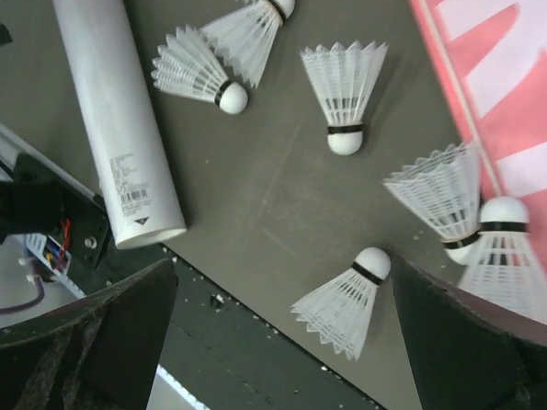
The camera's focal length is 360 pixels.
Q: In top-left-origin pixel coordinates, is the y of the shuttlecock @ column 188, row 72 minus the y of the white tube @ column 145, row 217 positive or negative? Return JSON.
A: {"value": "negative"}
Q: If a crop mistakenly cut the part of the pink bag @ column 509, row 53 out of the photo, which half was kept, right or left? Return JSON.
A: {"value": "left"}
